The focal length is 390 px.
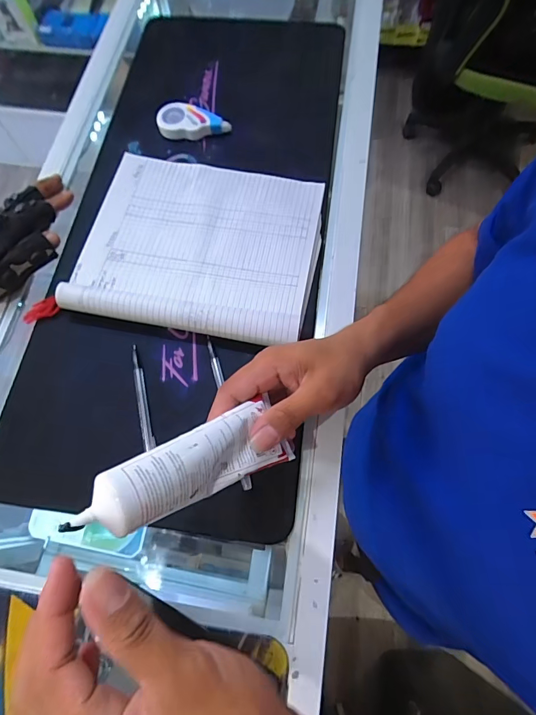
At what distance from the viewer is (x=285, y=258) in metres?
0.421

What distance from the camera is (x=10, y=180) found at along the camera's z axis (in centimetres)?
169.2

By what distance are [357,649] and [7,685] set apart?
1.147 m

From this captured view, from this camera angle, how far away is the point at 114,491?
221 millimetres

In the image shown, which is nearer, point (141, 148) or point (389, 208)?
point (141, 148)

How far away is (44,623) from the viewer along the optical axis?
0.186 meters

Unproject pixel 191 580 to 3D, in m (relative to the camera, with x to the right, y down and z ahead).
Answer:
(-0.099, 0.290, 0.512)

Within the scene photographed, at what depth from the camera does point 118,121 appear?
1.591ft

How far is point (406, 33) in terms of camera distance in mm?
1719

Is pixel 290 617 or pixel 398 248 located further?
pixel 398 248

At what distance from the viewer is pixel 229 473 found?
27.5 centimetres

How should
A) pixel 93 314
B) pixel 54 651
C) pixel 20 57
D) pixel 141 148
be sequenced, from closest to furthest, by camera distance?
1. pixel 54 651
2. pixel 93 314
3. pixel 141 148
4. pixel 20 57

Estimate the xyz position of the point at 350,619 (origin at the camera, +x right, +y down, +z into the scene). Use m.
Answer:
(0.252, 0.803, 1.206)

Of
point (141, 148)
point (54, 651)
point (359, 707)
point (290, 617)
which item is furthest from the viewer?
point (359, 707)

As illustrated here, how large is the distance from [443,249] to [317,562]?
1.103 ft

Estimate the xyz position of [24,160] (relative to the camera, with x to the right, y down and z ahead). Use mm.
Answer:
(-986, -795, 1591)

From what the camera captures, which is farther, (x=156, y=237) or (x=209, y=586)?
(x=209, y=586)

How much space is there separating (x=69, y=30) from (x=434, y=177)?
4.573ft

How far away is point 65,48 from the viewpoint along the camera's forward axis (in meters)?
1.148

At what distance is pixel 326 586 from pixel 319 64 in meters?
0.663

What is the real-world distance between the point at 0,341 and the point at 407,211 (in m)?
1.593

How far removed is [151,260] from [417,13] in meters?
1.987

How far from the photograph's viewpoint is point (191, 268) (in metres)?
0.420
